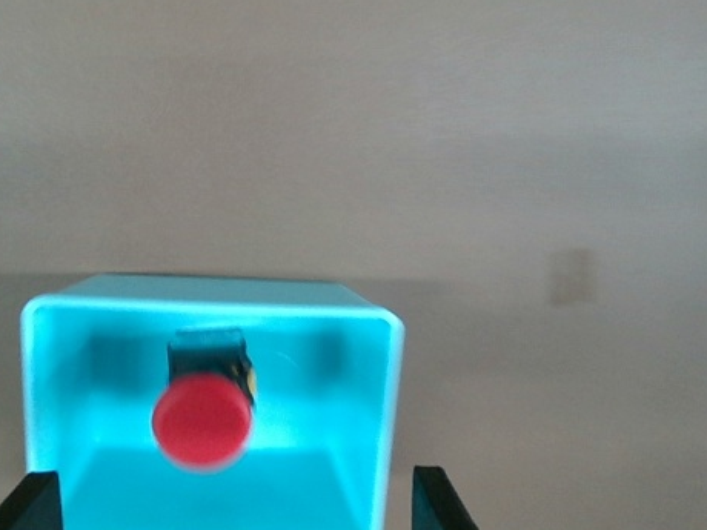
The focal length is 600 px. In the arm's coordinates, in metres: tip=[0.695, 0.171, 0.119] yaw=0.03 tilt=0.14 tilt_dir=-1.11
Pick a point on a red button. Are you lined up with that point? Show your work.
Red button: at (203, 414)
Going straight down, the gripper lands at: (241, 320)
Offset right in the image ≈ -0.015 m
Offset up in the image ≈ -0.013 m
Image right, in the arm's axes = (cos(yaw), sin(yaw)) = (cos(0.03), sin(0.03)) = (1.000, 0.030)
Image up, in the arm's axes = (-sin(yaw), cos(yaw)) = (-0.030, 1.000)
Move = offset right * image right + offset up * image up = -0.015 * (1.000, 0.030) + (-0.013) * (-0.030, 1.000) = (-0.015, -0.013) m
Target = tip + move = (0.695, 0.171) + (-0.015, -0.013) = (0.680, 0.158) m
Length of the move = sqrt((-0.015)^2 + (-0.013)^2) = 0.01985 m
Lined up (within 0.02 m)? 0.01985 < 0.02, so yes
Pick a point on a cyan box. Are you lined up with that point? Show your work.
Cyan box: at (306, 489)
Going straight down, the gripper lands at: (241, 320)
Offset right in the image ≈ 0.030 m
Offset up in the image ≈ -0.081 m
Image right, in the arm's axes = (cos(yaw), sin(yaw)) = (cos(0.03), sin(0.03)) = (1.000, 0.030)
Image up, in the arm's axes = (-sin(yaw), cos(yaw)) = (-0.030, 1.000)
Move = offset right * image right + offset up * image up = 0.030 * (1.000, 0.030) + (-0.081) * (-0.030, 1.000) = (0.032, -0.080) m
Target = tip + move = (0.695, 0.171) + (0.032, -0.080) = (0.727, 0.091) m
Length of the move = sqrt(0.032^2 + (-0.080)^2) = 0.086 m
Lined up (within 0.02 m)? 0.086 >= 0.02, so no
